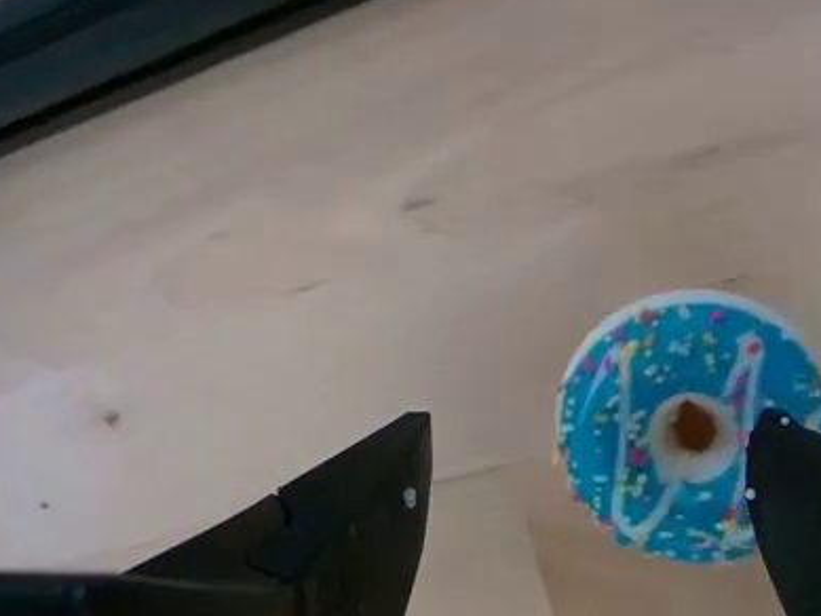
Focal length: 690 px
If this photo were printed on thin paper and viewed through the back against a light, would the blue sprinkled donut near [695, 427] appear to the left or right of the black frame rail near [144, 47]?
a) left
b) right
Answer: a
With the origin at the black frame rail near [144, 47] and x increasing to the left in the image, is the blue sprinkled donut near [695, 427]'s x coordinate negative or positive?
a) negative
b) positive
Answer: a
